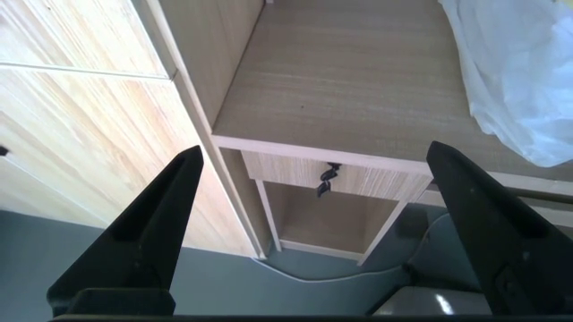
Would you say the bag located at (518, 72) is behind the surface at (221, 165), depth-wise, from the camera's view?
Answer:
No.
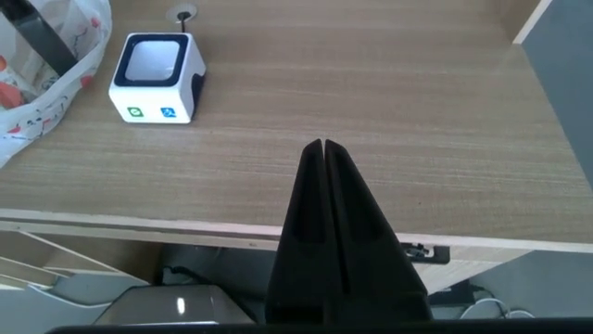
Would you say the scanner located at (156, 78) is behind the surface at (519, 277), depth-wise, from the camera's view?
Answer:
No.
